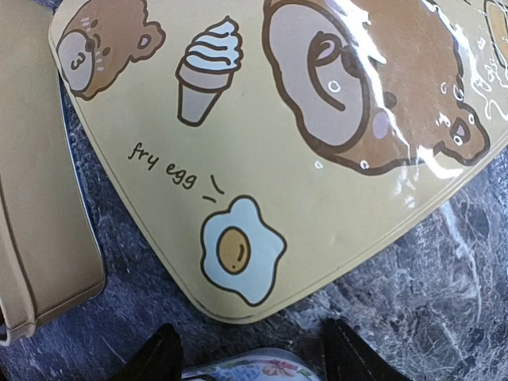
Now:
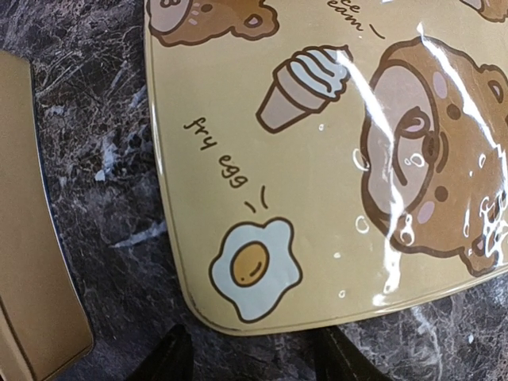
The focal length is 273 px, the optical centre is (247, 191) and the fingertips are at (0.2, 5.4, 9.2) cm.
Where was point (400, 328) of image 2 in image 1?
[438, 248]
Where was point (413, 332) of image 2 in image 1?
[451, 254]
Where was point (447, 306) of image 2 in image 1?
[484, 227]
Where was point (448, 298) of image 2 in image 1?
[484, 218]
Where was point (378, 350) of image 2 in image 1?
[415, 274]
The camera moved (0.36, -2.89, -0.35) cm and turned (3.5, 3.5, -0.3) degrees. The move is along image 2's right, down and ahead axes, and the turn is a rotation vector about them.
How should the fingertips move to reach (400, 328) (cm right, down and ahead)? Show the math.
Match in image 1: (438, 248)
Lens distortion: too large to triangulate
Depth ≈ 8.9 cm
Right of the camera ≈ 6.2 cm
Down from the camera ≈ 5.6 cm
From the fingertips = (right, down, depth) - fingertips = (6.2, 5.6, 8.9) - (0.2, 5.4, 9.2) = (6.0, 0.2, -0.3) cm
Would closing now pinch that exact spot? no
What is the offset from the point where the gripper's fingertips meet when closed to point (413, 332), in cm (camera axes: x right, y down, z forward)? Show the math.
Match in image 1: (451, 254)
Lens distortion: too large to triangulate
Depth ≈ 8.8 cm
Right of the camera ≈ 6.9 cm
Down from the camera ≈ 5.8 cm
From the fingertips = (right, down, depth) - fingertips = (6.9, 5.8, 8.8) - (0.2, 5.4, 9.2) = (6.7, 0.4, -0.4) cm
Would closing now pinch that exact spot? no
